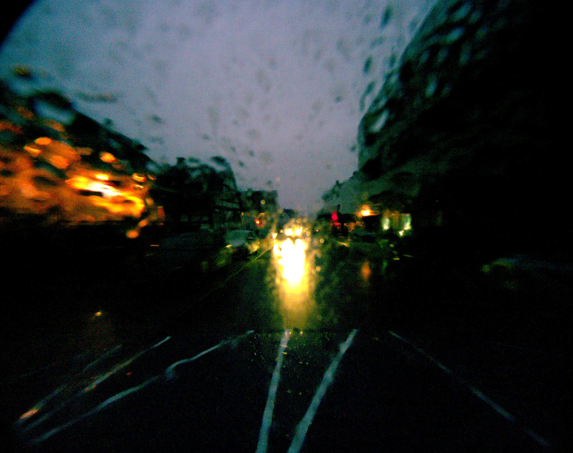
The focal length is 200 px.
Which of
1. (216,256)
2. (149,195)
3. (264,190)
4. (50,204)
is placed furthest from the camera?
(264,190)

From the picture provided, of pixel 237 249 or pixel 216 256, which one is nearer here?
pixel 216 256

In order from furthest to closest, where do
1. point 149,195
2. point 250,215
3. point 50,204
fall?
point 250,215 > point 149,195 > point 50,204

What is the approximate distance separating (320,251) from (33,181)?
13.8 meters

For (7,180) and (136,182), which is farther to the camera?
(136,182)

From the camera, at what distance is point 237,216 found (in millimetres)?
25309

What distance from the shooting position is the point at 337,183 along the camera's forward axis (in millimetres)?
53077

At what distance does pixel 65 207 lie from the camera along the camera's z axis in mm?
8719

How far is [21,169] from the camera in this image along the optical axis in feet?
22.2

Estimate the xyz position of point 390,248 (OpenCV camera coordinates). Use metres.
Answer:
(7.81, 1.52, 15.28)

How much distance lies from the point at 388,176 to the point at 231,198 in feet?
54.7

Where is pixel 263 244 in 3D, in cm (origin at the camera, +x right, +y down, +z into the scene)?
(-237, 152, 1953)

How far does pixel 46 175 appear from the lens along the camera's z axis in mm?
7423

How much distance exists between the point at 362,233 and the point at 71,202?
85.7ft

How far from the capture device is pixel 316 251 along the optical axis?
14.0 m

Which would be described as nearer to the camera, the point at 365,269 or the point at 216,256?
the point at 216,256

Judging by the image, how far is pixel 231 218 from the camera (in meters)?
23.1

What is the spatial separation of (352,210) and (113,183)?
119ft

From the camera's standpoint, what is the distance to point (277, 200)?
56742 mm

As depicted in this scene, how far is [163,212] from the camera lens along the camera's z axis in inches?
539

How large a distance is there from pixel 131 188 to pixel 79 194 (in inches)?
99.0

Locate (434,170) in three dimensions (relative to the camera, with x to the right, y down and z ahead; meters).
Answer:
(6.46, -2.55, 8.83)

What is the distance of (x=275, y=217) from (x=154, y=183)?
44077mm
